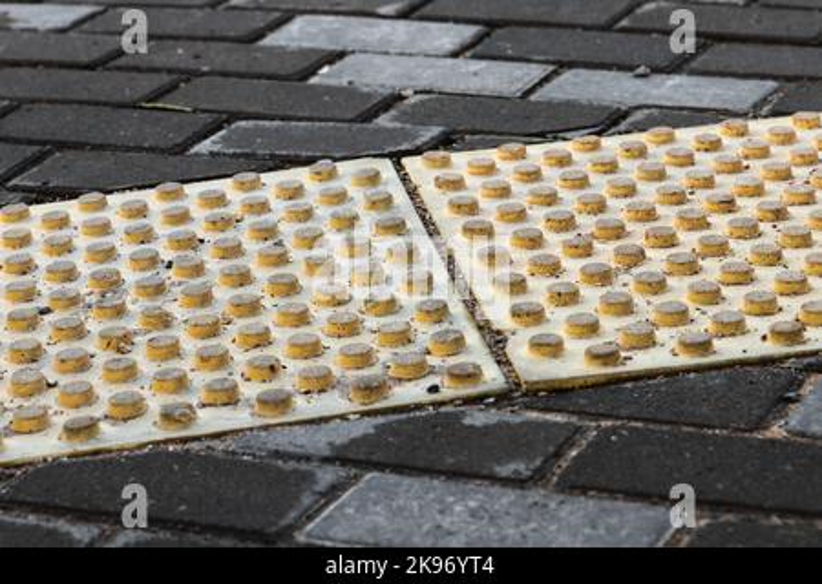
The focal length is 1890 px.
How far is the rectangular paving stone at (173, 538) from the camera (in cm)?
276.2
